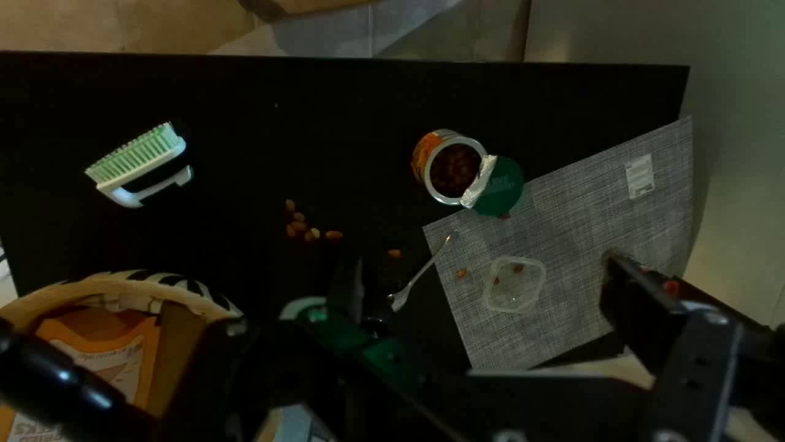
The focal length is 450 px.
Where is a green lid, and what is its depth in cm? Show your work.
Pixel: (503, 192)
Edges: (489, 215), (516, 163)
Size in the image = √((516 − 489)² + (215 − 163)²) = 59 px
Actual size ≈ 8.0 cm
Depth = focal length × actual size / size in the image = 450 × 8.0 / 59 = 61.0 cm
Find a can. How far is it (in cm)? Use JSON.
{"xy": [440, 139], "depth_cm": 54.1}
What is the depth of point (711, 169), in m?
0.691
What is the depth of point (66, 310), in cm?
52.8
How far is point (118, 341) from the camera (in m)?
0.532
